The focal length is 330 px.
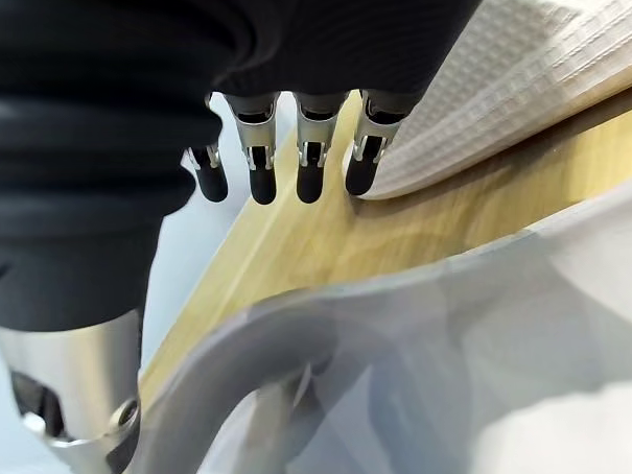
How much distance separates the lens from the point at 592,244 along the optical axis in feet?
0.38

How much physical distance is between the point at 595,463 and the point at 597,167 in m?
0.10

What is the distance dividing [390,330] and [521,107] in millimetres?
106

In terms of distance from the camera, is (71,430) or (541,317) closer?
(71,430)

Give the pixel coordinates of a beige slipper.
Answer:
(498, 83)

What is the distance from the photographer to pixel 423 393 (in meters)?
0.12

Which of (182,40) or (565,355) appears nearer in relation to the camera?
(182,40)

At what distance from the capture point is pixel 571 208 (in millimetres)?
125

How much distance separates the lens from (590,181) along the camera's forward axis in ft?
0.42

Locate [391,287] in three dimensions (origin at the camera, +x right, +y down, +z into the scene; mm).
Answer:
(30, 20, 133)

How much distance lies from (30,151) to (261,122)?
10.1 centimetres

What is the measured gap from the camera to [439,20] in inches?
2.79

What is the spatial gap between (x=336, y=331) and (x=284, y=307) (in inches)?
0.95

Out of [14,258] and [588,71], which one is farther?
[588,71]

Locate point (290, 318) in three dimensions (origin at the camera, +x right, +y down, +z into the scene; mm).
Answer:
(-10, 33, 130)

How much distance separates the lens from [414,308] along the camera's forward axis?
0.433 feet

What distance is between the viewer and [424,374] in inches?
4.79

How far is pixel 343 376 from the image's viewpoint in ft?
0.44
